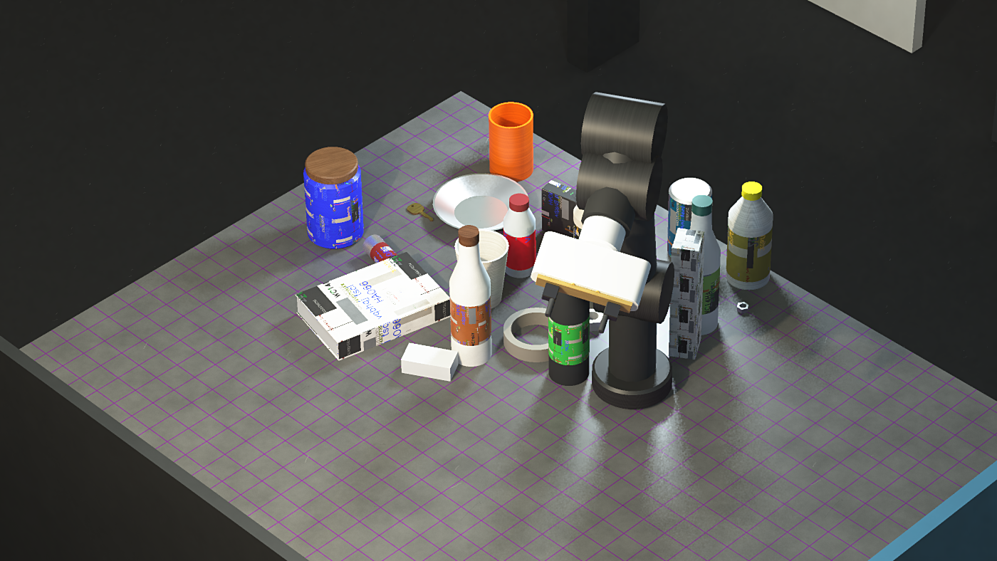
What distance separates the bottle located at (569, 340) from the battery located at (377, 248), in feet? Tell me briefly.
Best guess: 1.4 feet.

How far off is the bottle located at (569, 340) from whoever took this picture, in feet? Tell me briefly.
14.7 feet from the camera.

From where this photo was taken, how far away is the box located at (686, 293), in feet? Tell me briefly.
Looks like 14.8 feet.

How far off is the battery located at (377, 248) from whoever took this picture, in feet? Tell me briefly.
It's 15.6 feet away.

Where along the depth axis is the block located at (429, 362), counting from the camera, in feet? Tell me briefly.
The block located at (429, 362) sits about 14.9 feet away.

